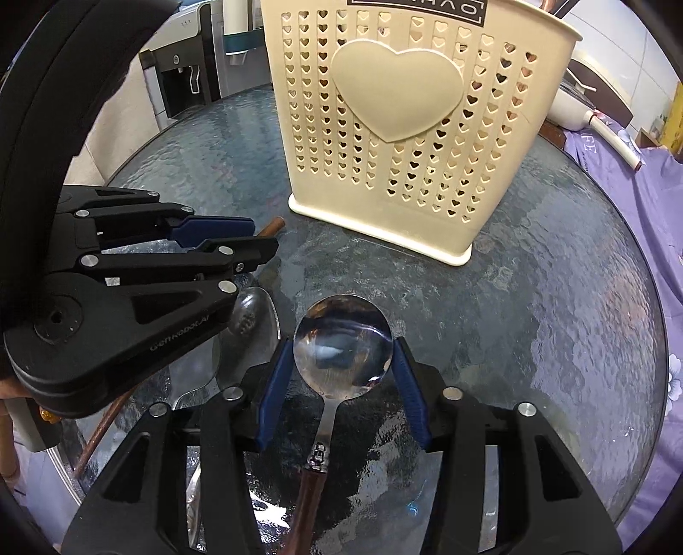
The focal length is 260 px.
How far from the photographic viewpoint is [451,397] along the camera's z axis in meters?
0.072

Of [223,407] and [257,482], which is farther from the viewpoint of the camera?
[257,482]

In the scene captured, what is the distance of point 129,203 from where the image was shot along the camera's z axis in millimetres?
100

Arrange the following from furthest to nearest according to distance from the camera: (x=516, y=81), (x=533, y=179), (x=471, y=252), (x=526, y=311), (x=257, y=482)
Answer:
1. (x=533, y=179)
2. (x=471, y=252)
3. (x=526, y=311)
4. (x=257, y=482)
5. (x=516, y=81)

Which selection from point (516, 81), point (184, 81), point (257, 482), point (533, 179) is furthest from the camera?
point (184, 81)

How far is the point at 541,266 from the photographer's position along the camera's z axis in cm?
16.7

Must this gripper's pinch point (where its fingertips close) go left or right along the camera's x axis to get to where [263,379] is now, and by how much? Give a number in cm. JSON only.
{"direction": "left", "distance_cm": 2.9}

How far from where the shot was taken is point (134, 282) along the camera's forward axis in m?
0.070

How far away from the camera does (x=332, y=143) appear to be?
0.428ft

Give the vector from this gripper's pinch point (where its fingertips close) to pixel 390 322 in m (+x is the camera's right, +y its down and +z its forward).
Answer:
(0.026, -0.011, 0.011)

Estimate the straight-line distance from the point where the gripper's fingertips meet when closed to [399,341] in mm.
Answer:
31

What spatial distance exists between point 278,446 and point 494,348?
5.05 inches

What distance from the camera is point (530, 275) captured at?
0.162 m

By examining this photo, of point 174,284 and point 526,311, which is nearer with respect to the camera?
point 174,284

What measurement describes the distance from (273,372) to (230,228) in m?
0.091

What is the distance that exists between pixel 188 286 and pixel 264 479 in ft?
0.311

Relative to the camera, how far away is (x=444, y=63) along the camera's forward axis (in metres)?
0.072

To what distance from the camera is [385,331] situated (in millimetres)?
114

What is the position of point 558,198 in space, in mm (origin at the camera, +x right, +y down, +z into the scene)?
(268, -94, 230)

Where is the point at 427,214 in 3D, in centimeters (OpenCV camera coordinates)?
(5.0, -3.5, 14.3)

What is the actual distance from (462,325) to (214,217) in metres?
0.155

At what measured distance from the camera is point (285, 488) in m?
0.090

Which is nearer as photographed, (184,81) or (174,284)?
(174,284)

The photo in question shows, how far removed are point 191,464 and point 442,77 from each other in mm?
210

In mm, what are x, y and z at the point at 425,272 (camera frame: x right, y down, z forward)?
(53, -2, 160)

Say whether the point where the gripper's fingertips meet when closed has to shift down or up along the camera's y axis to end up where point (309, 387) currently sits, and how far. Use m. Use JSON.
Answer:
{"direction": "down", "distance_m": 0.018}

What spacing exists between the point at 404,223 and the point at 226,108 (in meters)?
0.367
